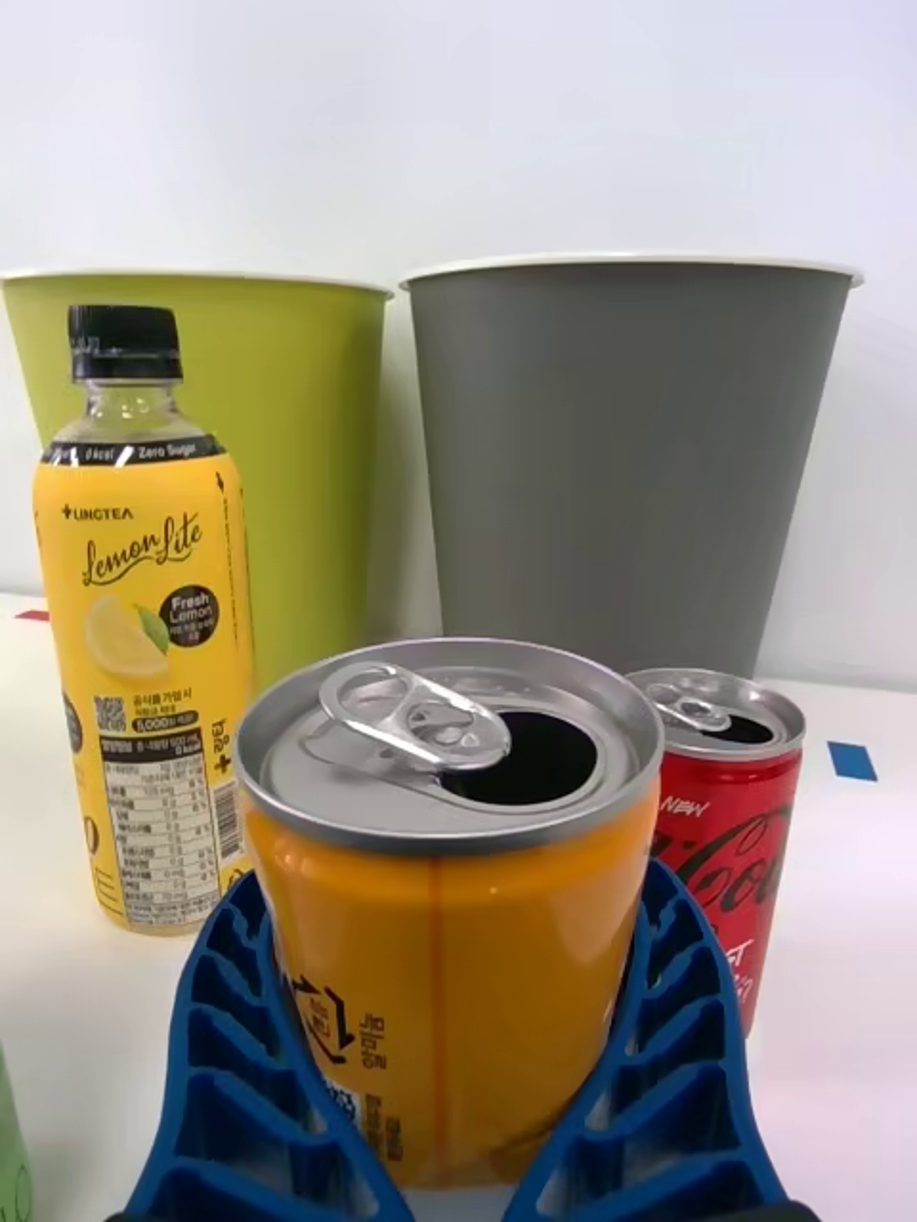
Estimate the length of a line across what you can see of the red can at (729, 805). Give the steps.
Real size ≈ 9.9 cm
Opposite edges: (714, 672), (754, 1008)
Size in pixels = √((754 - 714)² + (1008 - 672)²) = 338 px
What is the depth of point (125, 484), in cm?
21.3
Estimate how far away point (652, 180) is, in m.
0.421
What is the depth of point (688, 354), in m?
0.275
